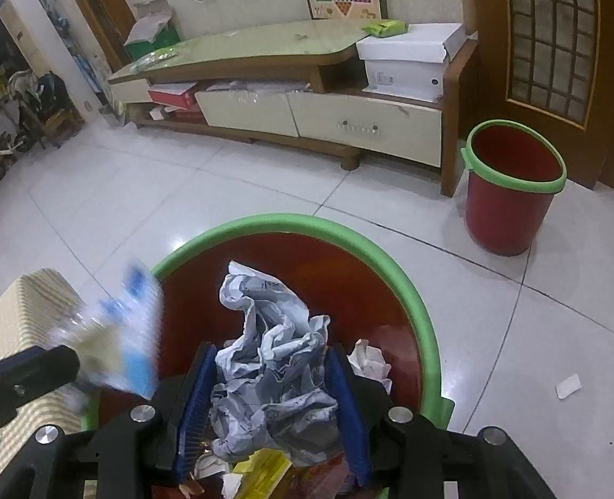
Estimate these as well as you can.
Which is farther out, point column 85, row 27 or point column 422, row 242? point column 85, row 27
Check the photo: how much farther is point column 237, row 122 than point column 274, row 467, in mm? 975
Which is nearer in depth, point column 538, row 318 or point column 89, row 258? point column 538, row 318
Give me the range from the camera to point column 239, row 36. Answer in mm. 1115
